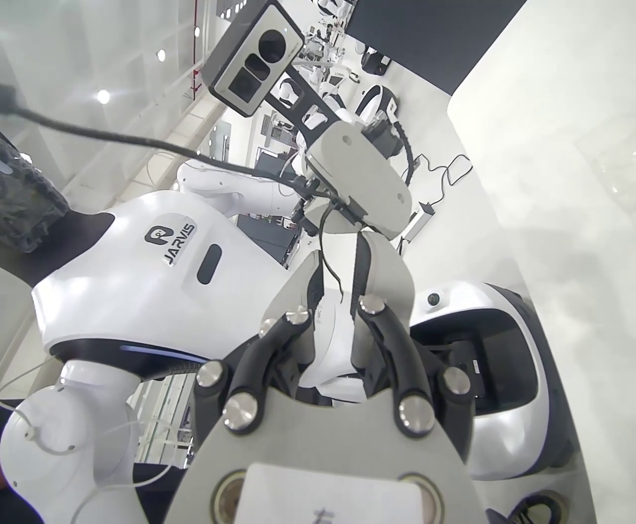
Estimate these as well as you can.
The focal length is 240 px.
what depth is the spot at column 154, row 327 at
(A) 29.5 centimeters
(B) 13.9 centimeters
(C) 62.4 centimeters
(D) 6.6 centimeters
A
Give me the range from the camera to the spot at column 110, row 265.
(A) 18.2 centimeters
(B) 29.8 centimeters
B
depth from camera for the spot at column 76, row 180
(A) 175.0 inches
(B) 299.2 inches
A
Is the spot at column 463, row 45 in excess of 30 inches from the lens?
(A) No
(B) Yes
B
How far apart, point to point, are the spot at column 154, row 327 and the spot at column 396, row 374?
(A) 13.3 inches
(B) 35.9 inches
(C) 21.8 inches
A
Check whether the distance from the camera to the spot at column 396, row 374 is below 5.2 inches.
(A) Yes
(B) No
A
